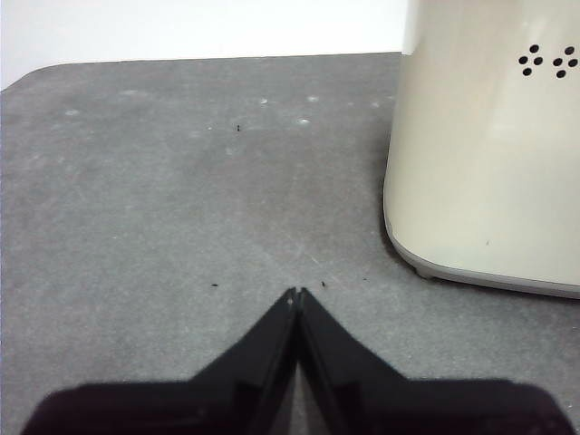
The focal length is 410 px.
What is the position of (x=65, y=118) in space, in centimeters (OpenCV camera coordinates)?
(-27.8, -12.0, 49.8)

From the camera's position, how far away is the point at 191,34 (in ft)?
2.18

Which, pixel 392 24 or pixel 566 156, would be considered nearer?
pixel 566 156

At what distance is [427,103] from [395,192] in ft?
0.23

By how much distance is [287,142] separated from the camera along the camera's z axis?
435mm

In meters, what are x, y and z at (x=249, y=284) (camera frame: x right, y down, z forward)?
(-0.031, 0.044, 0.273)

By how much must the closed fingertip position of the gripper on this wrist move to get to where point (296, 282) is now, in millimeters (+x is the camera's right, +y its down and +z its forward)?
(0, 16, 141)

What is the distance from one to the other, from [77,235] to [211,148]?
0.531 ft

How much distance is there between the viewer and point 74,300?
26.5 centimetres

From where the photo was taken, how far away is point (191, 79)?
1.981ft

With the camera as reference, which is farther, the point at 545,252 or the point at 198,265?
the point at 198,265

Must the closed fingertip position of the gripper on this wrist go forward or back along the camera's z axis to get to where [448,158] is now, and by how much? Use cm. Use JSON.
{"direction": "forward", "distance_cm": 7.9}

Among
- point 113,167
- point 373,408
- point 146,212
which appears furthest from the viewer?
point 113,167

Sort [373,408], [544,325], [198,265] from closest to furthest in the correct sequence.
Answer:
1. [373,408]
2. [544,325]
3. [198,265]

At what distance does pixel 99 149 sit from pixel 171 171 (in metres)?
0.10

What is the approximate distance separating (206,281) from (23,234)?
0.16 meters

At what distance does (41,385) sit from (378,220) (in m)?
0.24

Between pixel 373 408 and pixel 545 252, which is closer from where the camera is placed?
pixel 373 408

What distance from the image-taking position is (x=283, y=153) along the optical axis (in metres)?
0.42

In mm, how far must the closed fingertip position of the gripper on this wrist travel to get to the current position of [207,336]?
126

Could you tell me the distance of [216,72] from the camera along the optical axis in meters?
0.62

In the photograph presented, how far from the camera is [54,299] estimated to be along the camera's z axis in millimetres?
266

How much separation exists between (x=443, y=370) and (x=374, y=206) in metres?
0.15

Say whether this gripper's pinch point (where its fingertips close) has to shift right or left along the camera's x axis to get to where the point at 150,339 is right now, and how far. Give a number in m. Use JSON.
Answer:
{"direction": "left", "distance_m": 0.084}

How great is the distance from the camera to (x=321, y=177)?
14.92 inches

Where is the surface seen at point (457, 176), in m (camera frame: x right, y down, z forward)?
(0.083, -0.022, 0.214)

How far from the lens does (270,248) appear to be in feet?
0.98
